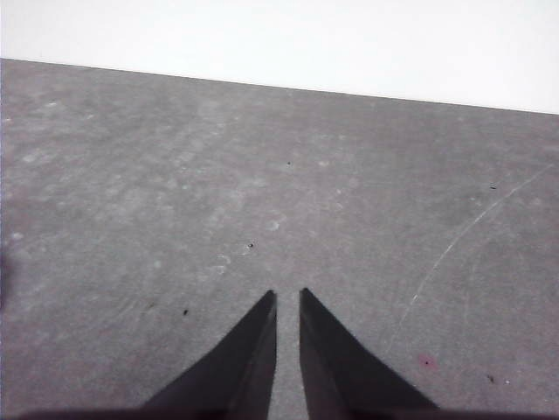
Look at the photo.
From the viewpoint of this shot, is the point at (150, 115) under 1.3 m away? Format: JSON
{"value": true}

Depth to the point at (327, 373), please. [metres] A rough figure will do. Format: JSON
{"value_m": 0.08}

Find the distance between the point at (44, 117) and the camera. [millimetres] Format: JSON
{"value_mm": 529}

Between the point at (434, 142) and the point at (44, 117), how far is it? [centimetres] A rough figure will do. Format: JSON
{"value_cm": 52}

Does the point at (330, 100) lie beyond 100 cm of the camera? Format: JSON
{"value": false}

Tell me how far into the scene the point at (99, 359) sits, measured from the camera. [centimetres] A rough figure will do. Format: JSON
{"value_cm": 23}

